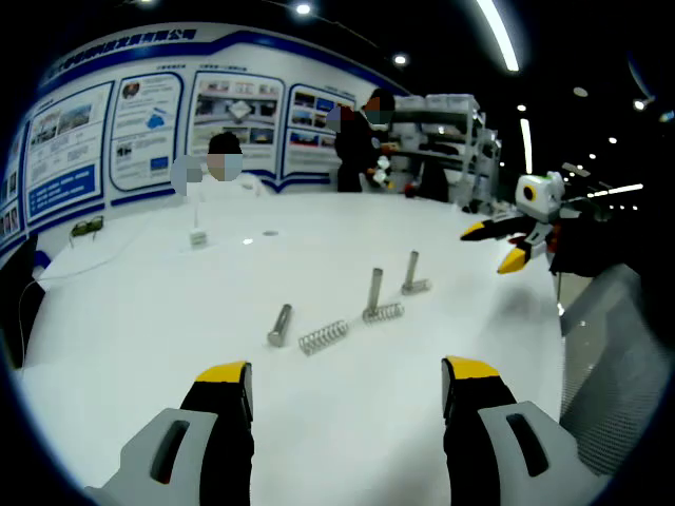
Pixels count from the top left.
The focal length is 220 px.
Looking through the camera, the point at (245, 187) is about 119.7 centimeters away.
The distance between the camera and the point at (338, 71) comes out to 203.1 centimeters.
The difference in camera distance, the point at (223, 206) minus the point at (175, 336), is 58.5 centimeters.
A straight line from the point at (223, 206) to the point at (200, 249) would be 47.1 centimeters long.
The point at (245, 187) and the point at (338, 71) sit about 211.7 centimeters from each other.
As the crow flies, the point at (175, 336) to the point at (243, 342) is 7.9 centimeters.
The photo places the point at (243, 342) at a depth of 19.4 centimeters.
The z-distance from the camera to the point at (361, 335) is 22.4 centimeters.
